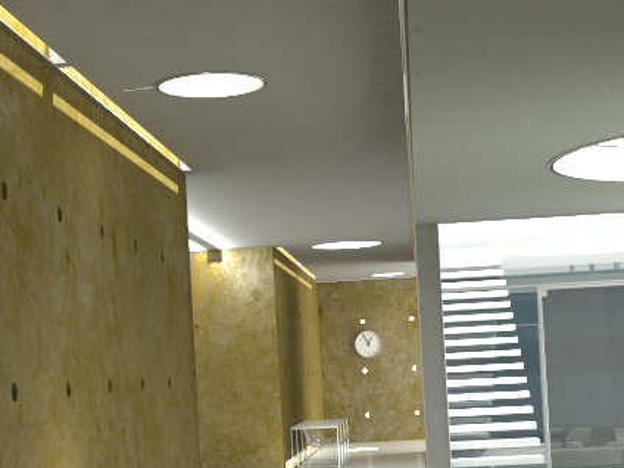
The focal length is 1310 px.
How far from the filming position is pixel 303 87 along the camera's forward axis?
27.9 ft

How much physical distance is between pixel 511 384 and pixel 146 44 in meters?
5.25

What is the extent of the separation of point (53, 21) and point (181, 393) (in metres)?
4.83

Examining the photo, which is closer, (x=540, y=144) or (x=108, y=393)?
(x=540, y=144)

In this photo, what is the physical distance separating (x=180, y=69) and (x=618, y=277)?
4.94 meters

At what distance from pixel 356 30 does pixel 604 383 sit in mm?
5061

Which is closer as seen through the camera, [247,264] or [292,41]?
[292,41]

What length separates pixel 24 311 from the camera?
6.67 meters

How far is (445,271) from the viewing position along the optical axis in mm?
11296

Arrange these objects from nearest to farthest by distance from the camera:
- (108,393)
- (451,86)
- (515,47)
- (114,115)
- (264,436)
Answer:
(515,47) → (451,86) → (108,393) → (114,115) → (264,436)

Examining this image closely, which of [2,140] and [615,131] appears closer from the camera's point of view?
[2,140]

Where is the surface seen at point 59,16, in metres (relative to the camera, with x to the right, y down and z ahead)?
(-1.25, -1.07, 6.61)

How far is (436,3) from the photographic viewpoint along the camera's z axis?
454 cm

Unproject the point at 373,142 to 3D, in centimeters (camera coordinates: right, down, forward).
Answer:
(49, -74, 1065)

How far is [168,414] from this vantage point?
1024 cm

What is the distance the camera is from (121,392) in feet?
28.5

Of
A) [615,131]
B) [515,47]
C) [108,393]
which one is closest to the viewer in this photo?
[515,47]

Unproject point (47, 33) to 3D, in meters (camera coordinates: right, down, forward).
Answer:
(-1.37, -1.04, 6.89)

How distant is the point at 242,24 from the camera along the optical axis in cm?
693

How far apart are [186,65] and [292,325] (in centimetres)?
1332

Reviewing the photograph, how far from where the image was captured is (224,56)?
7589 mm

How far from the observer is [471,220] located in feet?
36.9

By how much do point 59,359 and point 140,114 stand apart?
2.37m
